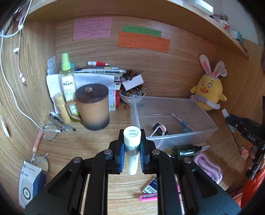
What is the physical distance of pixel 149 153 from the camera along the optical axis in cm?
7.5

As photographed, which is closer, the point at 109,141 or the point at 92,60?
the point at 109,141

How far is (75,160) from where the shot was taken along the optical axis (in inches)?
2.37

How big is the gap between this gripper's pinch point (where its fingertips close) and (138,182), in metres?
0.139

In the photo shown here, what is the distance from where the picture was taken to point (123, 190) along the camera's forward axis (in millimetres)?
159

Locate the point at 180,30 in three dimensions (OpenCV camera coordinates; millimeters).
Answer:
(203, -323, 301)

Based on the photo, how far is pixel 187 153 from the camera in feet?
0.688

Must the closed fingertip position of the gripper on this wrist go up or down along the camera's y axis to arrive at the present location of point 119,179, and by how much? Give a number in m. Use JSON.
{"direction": "down", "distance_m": 0.124}

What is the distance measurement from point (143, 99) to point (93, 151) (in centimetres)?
21.2

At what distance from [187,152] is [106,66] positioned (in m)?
0.372

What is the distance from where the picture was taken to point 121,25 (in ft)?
0.909

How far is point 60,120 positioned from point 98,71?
0.206 meters

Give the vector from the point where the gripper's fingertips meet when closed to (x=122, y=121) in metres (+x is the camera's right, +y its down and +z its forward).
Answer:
(-0.033, 0.014, 0.196)

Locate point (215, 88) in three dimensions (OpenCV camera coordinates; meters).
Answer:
(0.377, -0.086, 0.339)

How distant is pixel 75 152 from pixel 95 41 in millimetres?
369

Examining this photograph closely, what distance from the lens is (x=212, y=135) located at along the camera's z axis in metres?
0.298

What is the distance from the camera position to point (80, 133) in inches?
10.47

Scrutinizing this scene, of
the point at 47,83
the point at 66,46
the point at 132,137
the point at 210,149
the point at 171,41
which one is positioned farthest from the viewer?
the point at 171,41

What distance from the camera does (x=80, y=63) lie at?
336mm

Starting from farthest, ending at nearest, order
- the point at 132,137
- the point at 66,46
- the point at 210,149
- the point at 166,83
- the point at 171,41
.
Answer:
the point at 166,83 > the point at 171,41 > the point at 66,46 > the point at 210,149 > the point at 132,137

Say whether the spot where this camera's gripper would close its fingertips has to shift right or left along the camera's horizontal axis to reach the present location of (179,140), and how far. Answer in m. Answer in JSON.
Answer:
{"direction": "right", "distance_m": 0.114}

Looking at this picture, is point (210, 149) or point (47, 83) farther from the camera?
point (210, 149)

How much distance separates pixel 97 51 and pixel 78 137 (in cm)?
30.4

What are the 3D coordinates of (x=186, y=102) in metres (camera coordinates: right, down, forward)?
(0.204, -0.017, 0.347)

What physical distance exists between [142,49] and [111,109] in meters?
0.261

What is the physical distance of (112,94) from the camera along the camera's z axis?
32.7 cm

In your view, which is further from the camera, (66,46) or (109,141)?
(66,46)
